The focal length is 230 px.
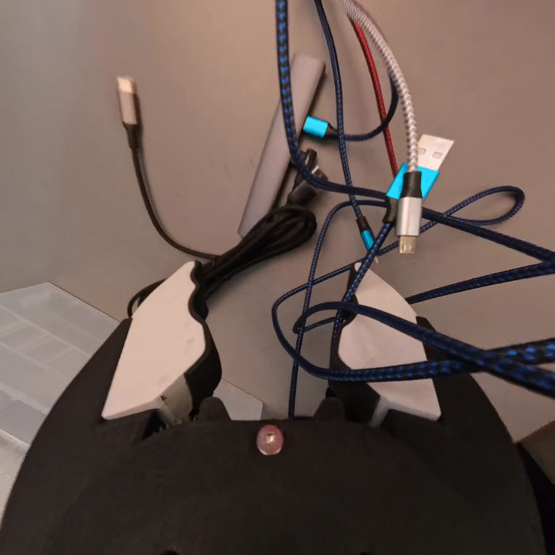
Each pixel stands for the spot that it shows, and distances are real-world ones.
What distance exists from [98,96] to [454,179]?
266 mm

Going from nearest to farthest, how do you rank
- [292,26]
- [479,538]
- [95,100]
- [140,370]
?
[479,538], [140,370], [292,26], [95,100]

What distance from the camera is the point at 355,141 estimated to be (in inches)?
6.27

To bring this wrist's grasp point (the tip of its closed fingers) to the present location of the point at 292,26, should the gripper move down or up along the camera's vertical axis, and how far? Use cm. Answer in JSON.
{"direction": "up", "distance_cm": 14.5}

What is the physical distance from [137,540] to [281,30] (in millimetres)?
123

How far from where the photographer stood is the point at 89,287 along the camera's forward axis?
0.243m

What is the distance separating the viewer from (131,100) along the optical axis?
0.559ft

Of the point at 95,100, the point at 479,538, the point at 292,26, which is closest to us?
the point at 479,538

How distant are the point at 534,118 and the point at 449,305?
5.02 inches

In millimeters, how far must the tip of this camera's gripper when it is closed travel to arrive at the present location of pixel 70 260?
227

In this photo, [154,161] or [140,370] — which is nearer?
[140,370]

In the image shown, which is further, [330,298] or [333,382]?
[330,298]

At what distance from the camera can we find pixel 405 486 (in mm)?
43

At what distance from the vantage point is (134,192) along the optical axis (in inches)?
7.83

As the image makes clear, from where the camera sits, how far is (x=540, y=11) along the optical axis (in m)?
0.124

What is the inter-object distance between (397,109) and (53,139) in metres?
0.269

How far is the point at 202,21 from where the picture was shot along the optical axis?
0.151 meters

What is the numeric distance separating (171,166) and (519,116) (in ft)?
0.770

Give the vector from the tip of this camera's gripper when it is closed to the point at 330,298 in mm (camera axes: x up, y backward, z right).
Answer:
(-27, -57, 46)

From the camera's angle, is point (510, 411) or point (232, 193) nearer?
point (232, 193)

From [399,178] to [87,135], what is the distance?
23.8 cm

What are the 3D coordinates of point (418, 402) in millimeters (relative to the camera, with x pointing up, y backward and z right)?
(-32, -61, 37)

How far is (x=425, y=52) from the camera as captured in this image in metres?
0.138

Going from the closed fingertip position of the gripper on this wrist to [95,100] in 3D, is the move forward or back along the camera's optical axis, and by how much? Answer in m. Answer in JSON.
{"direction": "forward", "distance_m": 0.035}

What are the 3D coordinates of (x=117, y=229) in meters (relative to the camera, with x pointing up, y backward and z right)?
(0.044, -0.214, -0.147)

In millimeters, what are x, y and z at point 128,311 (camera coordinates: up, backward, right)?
(-31, -212, -135)

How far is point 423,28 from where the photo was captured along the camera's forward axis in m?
0.135
